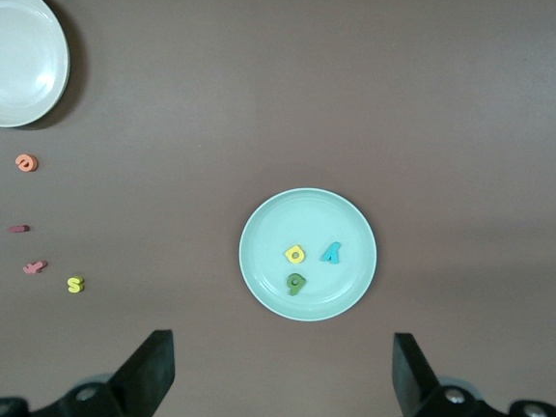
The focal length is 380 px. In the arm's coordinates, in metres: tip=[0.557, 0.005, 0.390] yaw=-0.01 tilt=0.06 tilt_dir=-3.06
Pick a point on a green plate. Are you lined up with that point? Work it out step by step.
Green plate: pixel (312, 218)
Where the gripper would land: (317, 213)
Gap right in the picture ≈ -0.008 m
Gap up in the picture ≈ -0.007 m
Picture right, in the arm's axes = (cos(yaw), sin(yaw)) = (cos(-0.01), sin(-0.01)) = (1.000, -0.010)
Picture up, in the arm's axes = (-sin(yaw), cos(yaw)) = (0.010, 1.000)
Move = gap right * picture right + gap up * picture up = -0.008 * (1.000, -0.010) + (-0.007) * (0.010, 1.000) = (-0.008, -0.007) m
Target = tip + move = (0.557, 0.005) + (-0.008, -0.007) = (0.549, -0.002) m
Distance to move = sqrt((-0.008)^2 + (-0.007)^2) = 0.011 m
Lined up (within 0.02 m)? 0.011 < 0.02, so yes
